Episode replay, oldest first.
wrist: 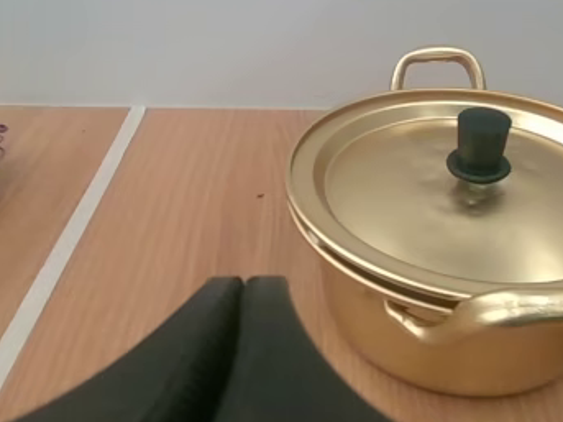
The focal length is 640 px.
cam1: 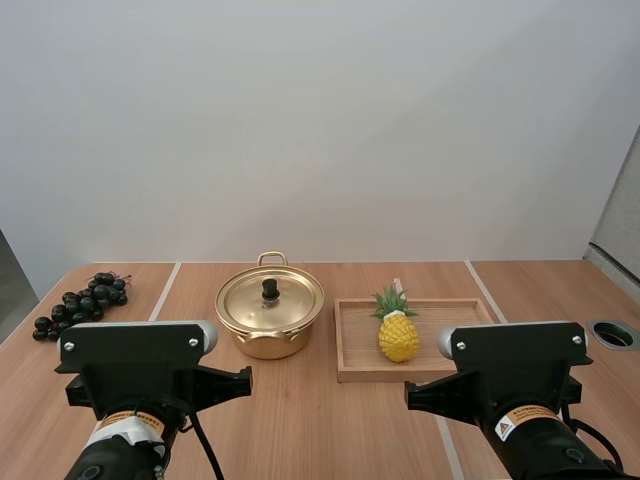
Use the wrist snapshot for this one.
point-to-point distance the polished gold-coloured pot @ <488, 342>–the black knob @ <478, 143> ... 8 cm
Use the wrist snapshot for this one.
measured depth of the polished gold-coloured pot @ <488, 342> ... 23 cm
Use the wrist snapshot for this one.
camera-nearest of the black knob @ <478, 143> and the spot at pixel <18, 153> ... the black knob @ <478, 143>
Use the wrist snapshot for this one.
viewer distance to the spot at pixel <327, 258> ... 25 cm
